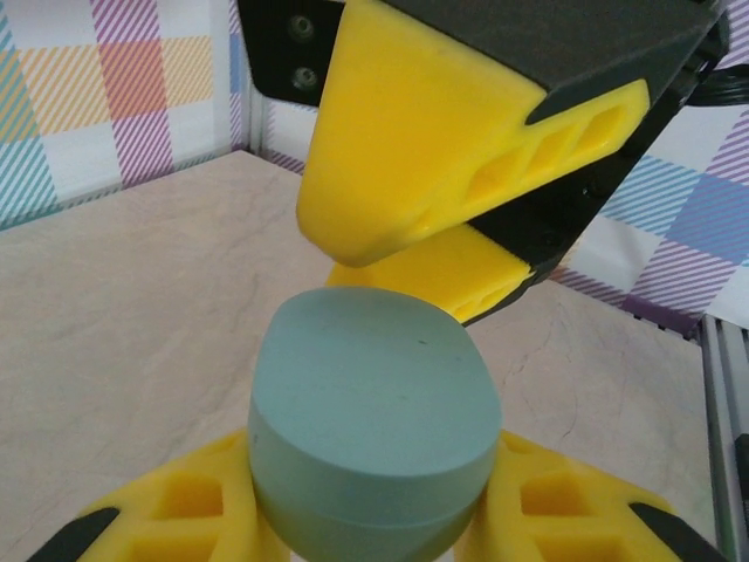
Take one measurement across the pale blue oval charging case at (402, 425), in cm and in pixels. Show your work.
Real size ≈ 3.6 cm
Opposite edges: (248, 425), (500, 425)
Size in pixels = 500 - 248 = 252 px
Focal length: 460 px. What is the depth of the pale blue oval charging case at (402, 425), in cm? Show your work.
Distance from the camera = focal length * real size / size in pixels = 460 * 3.6 / 252 = 6.6 cm
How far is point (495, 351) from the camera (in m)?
0.463
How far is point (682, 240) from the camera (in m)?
0.566
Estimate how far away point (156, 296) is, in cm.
44.5
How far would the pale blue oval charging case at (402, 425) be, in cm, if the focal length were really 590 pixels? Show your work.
Distance from the camera = focal length * real size / size in pixels = 590 * 3.6 / 252 = 8.4 cm
